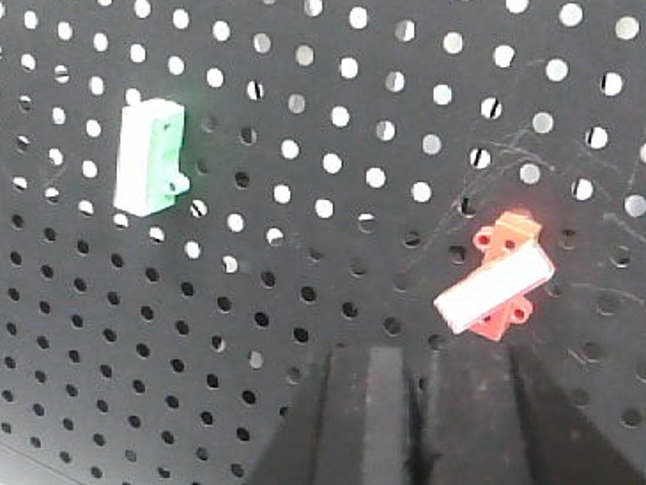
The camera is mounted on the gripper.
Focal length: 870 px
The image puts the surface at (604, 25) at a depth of 236 millimetres.
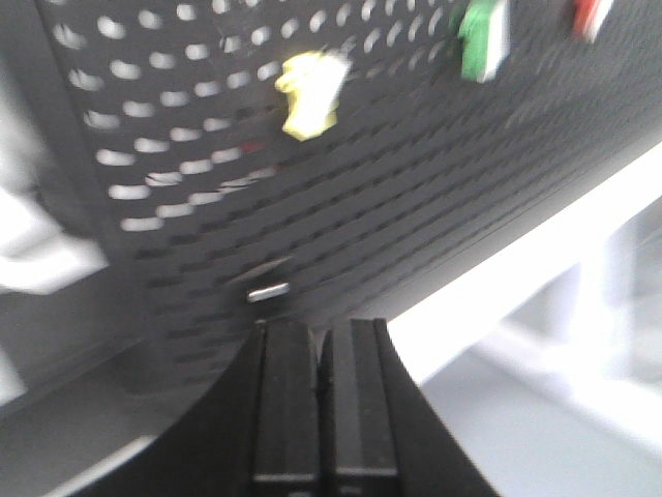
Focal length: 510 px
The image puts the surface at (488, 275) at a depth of 395 millimetres.
